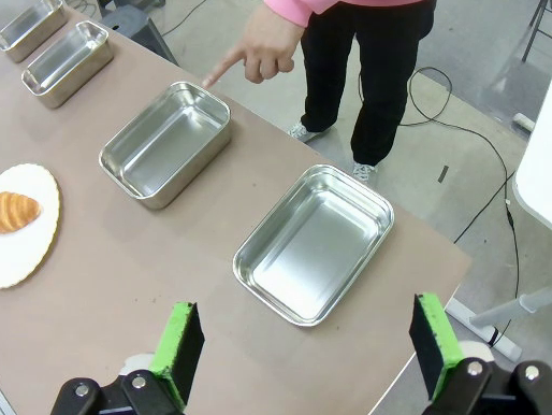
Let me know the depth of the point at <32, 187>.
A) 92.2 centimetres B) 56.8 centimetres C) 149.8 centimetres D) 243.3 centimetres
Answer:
B) 56.8 centimetres
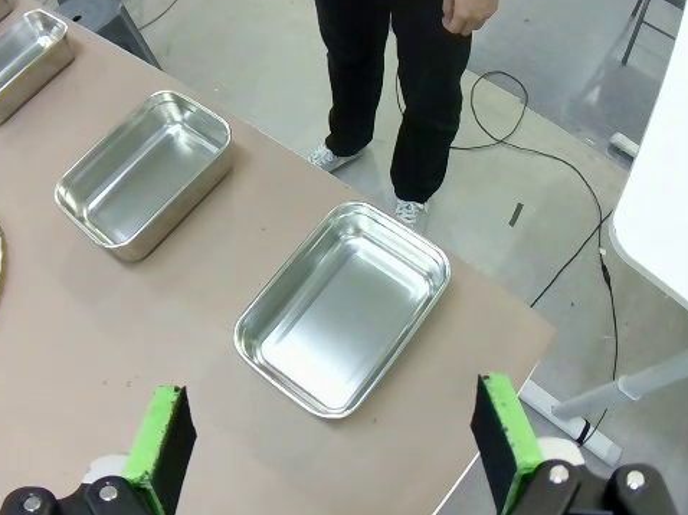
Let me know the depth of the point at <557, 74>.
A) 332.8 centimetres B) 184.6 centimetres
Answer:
B) 184.6 centimetres
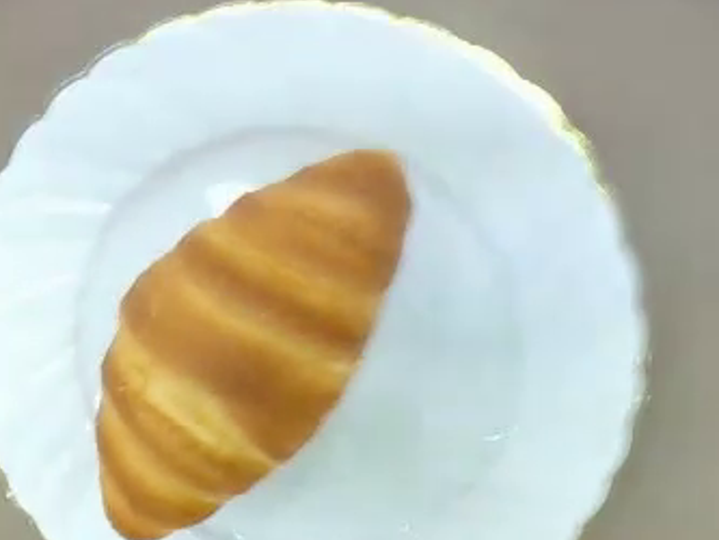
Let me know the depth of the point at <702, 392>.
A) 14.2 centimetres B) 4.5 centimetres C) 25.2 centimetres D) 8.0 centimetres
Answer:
C) 25.2 centimetres
